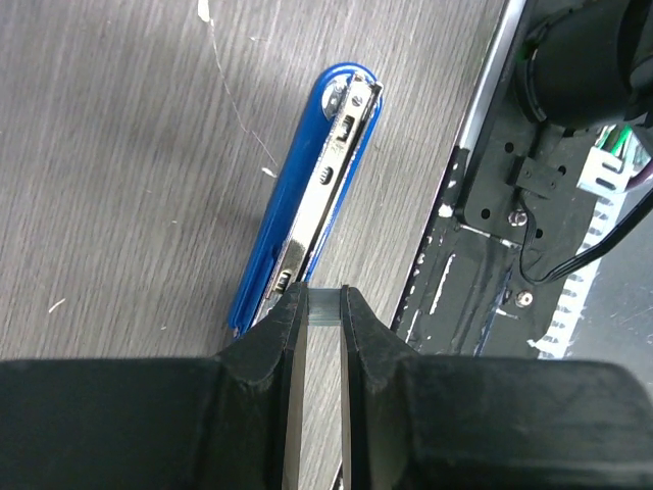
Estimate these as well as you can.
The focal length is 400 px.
- Given pixel (x=266, y=472) and pixel (x=588, y=442), return the one closer to the camera.
= pixel (x=588, y=442)
- How far is pixel (x=464, y=38) from me, looking through this camera (cm)?
= 22.2
- Depth reading at pixel (x=307, y=231) (cm)?
= 19.0
- What is the true 3D distance from pixel (x=564, y=66) to pixel (x=464, y=38) (cm)?
= 5.6
- From where this photo was taken, how far away is pixel (x=612, y=306) (cm)?
= 27.6
- How far is pixel (x=564, y=66) from me, looking through this camera (cm)?
= 19.6
